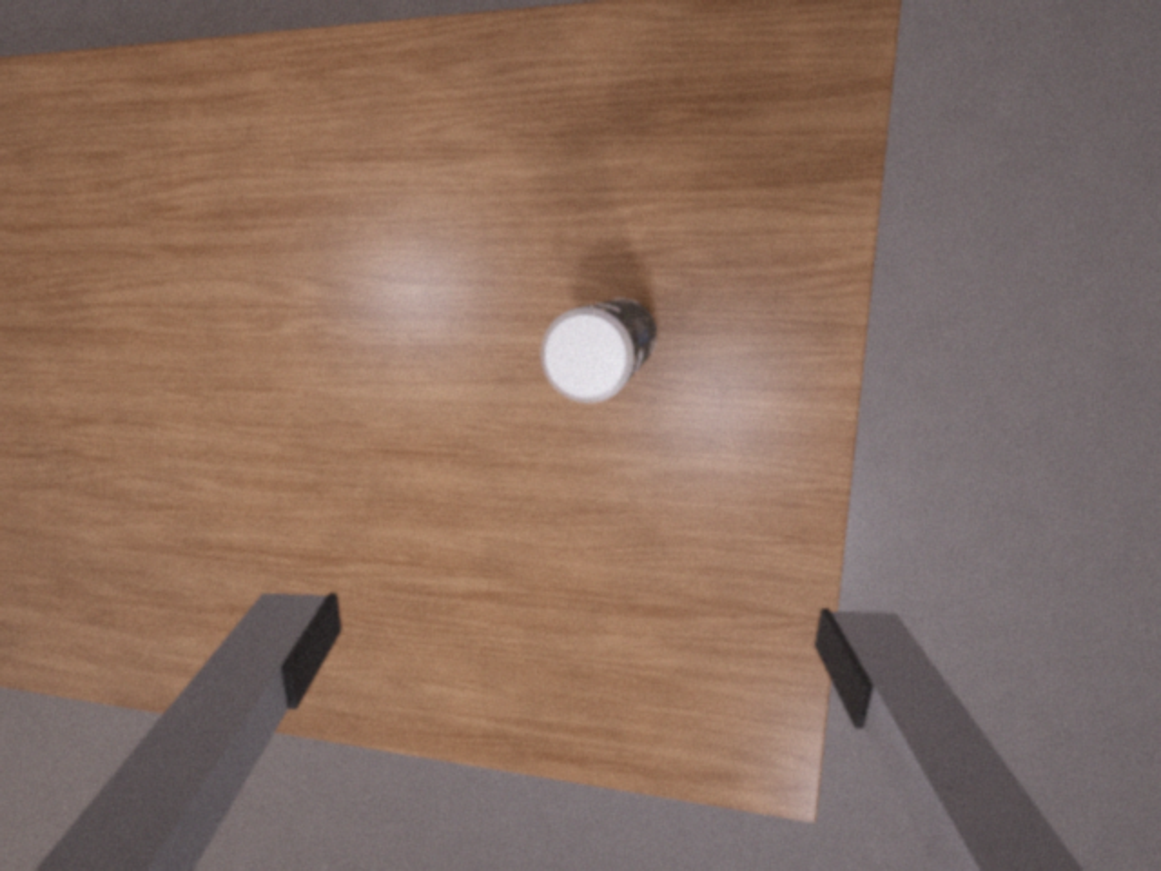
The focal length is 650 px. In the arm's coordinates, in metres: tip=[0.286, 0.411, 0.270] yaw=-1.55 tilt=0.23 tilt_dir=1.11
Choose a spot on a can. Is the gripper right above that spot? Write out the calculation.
Can: at (597, 349)
Where the gripper would land: (686, 366)
Offset right in the image: about -0.042 m
Offset up in the image: about 0.027 m
Image right, in the arm's axes = (cos(yaw), sin(yaw)) = (cos(-1.55), sin(-1.55)) = (0.021, -1.000)
Image up, in the arm's axes = (-sin(yaw), cos(yaw)) = (1.000, 0.021)
Move = offset right * image right + offset up * image up = -0.042 * (0.021, -1.000) + 0.027 * (1.000, 0.021) = (0.026, 0.043) m
Target = tip + move = (0.286, 0.411) + (0.026, 0.043) = (0.312, 0.454) m
Length of the move = sqrt(0.026^2 + 0.043^2) = 0.050 m
Lined up (within 0.02 m)? 0.050 >= 0.02, so no
